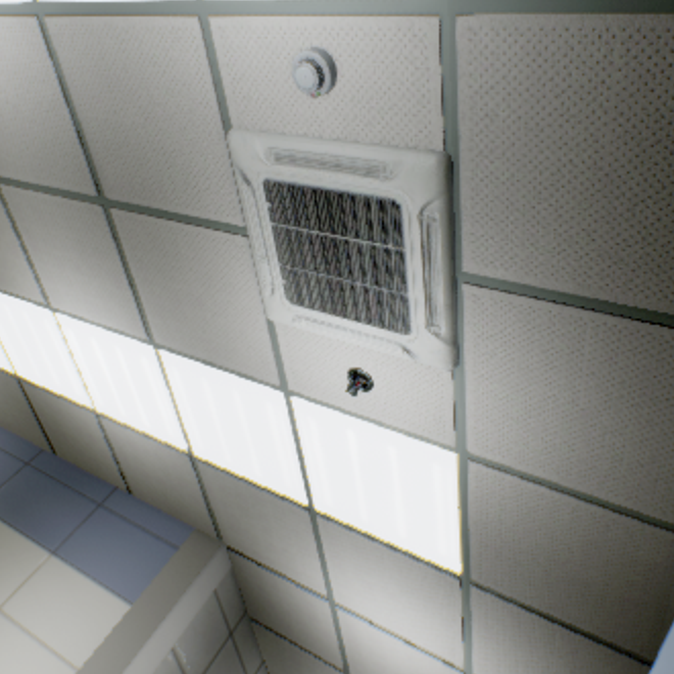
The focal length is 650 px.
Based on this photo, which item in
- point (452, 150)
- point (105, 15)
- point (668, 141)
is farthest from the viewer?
point (105, 15)

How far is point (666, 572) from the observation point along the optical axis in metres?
2.92

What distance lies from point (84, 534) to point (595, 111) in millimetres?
5149

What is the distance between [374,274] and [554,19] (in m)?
1.19

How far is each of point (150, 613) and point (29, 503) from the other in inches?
67.4

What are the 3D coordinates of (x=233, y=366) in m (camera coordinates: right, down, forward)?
(-0.58, 0.14, 3.73)

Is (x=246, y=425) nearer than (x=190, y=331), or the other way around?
(x=190, y=331)

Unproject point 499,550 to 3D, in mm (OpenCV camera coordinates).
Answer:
(808, 1037, 3452)

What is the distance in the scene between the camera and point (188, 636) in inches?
206

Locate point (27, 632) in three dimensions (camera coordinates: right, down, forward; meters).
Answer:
(-2.22, 2.06, 4.97)

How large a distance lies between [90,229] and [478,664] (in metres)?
3.48

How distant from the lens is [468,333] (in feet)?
8.75

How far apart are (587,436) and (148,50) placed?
2.39 meters

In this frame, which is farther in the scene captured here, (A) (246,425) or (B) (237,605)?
(B) (237,605)

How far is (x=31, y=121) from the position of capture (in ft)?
11.0

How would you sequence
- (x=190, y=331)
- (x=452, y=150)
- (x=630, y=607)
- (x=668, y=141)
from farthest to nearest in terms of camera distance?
(x=190, y=331), (x=630, y=607), (x=452, y=150), (x=668, y=141)

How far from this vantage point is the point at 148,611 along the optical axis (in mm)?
4945

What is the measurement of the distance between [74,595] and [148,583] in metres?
0.55

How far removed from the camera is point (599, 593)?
128 inches

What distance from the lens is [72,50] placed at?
9.35ft

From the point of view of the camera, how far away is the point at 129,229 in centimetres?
347

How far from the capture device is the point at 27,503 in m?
5.87
